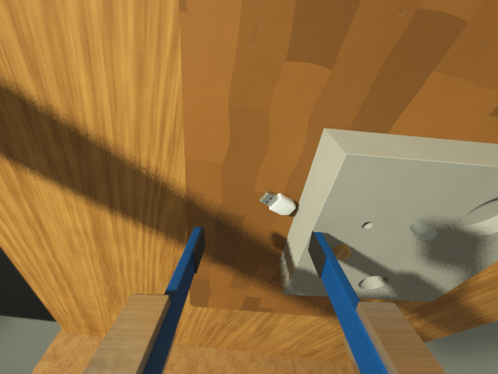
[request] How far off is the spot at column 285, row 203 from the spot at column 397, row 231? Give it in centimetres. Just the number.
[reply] 8.7
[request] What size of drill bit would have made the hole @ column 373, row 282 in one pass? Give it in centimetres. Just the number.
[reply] 2.9
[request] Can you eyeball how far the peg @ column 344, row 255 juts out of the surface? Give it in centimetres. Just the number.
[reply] 0.6
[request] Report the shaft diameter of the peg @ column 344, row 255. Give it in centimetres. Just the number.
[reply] 1.2
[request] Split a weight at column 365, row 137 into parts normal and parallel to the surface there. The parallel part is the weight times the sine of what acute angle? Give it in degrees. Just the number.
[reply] 90
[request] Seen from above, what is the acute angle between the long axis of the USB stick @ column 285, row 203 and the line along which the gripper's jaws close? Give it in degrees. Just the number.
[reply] 29
